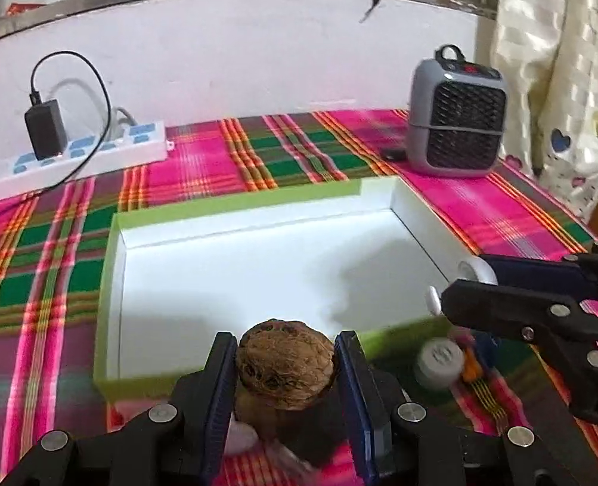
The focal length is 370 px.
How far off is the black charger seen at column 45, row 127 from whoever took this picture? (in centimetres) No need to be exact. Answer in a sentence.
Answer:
It's about 34 centimetres away.
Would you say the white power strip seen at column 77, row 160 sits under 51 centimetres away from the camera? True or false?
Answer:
True
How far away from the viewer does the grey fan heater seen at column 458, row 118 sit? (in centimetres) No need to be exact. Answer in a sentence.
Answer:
The camera is 35 centimetres from the grey fan heater seen at column 458, row 118.
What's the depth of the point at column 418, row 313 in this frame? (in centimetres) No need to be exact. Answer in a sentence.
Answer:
I'd estimate 24 centimetres.
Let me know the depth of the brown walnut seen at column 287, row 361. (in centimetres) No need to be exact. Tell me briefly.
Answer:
10 centimetres, roughly.
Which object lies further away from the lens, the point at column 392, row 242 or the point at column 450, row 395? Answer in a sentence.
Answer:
The point at column 392, row 242 is farther.
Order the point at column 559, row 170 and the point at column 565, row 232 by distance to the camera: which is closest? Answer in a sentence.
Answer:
The nearer one is the point at column 565, row 232.
